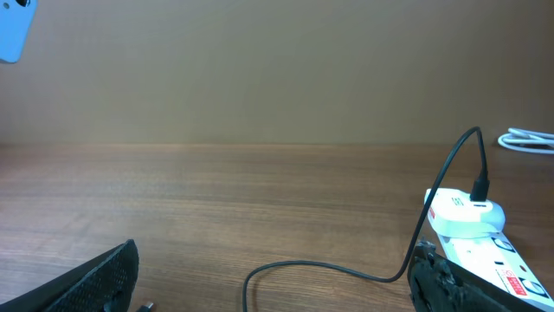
fingertips → the socket at (x=467, y=217): 294 mm.
